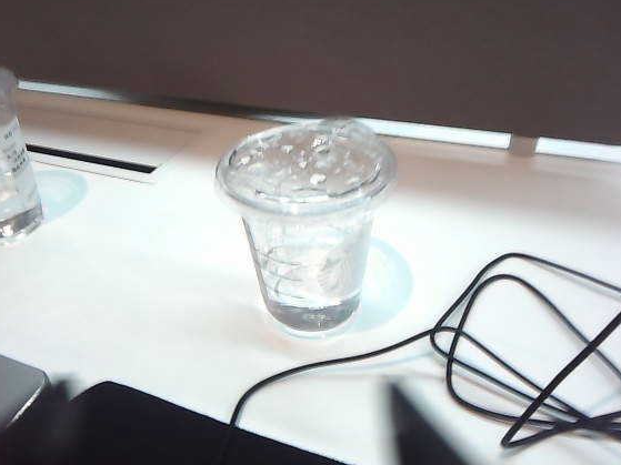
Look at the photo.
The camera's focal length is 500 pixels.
**Question:** If the gripper's fingertips can travel only 0.07 metres, is the cup @ (x=303, y=184) within reach? Answer yes or no.
**Answer:** no

**Question:** Which horizontal side of the lid @ (x=326, y=165) does the robot's hand occupy in the photo?
**Answer:** left

